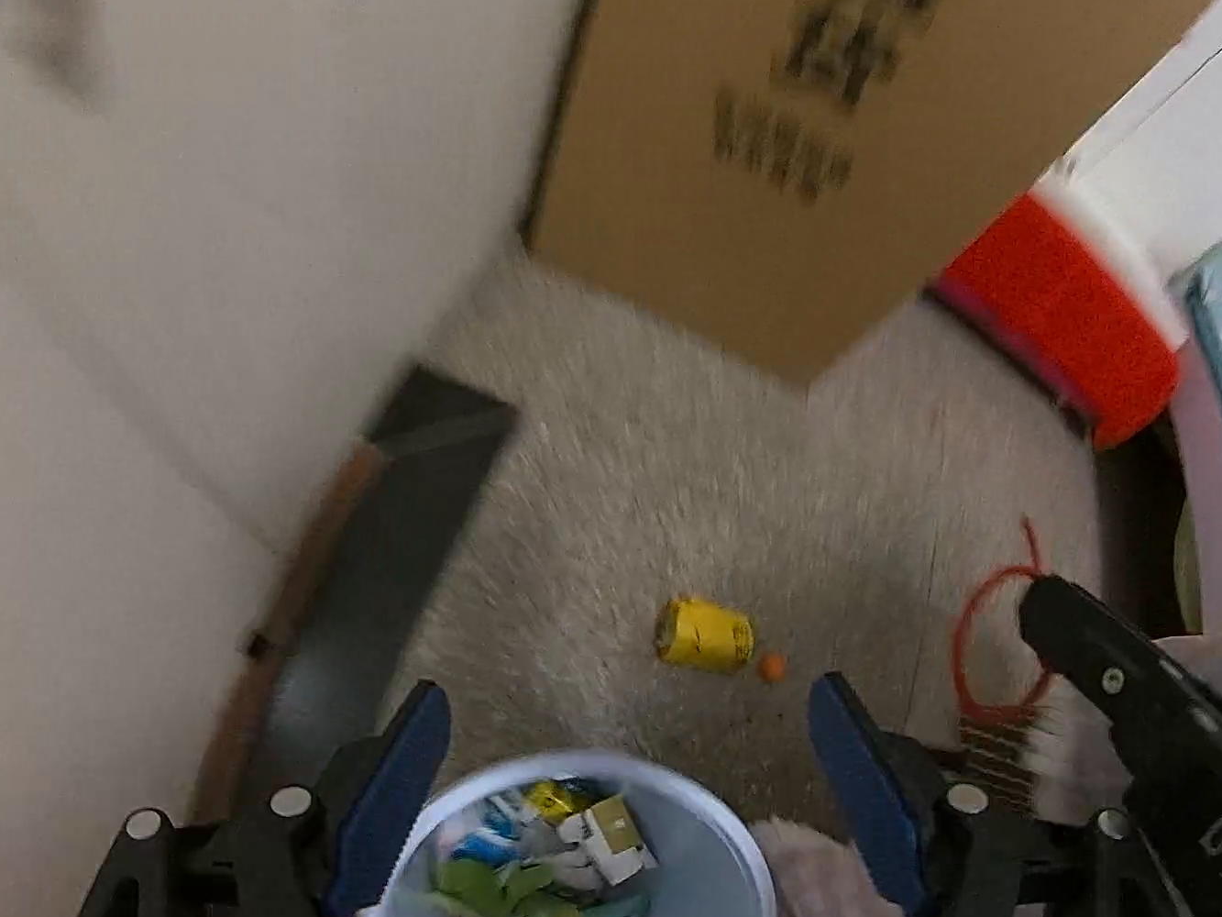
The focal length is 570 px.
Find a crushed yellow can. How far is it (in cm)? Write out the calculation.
Pixel: (707, 632)
Opposite edges: (654, 626), (755, 644)
Apparent size = sqrt((755 - 654)**2 + (644 - 626)**2) = 103 px
Physical size ~ 10.8 cm
Distance from the camera = focal length * physical size / apparent size = 570 * 10.8 / 103 = 59.8 cm
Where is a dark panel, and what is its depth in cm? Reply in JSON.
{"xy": [413, 513], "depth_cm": 56.0}
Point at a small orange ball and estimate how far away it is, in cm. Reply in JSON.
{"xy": [773, 668], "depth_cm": 61.1}
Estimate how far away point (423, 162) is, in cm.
33.6
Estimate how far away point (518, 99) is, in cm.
40.5
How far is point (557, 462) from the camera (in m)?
0.621
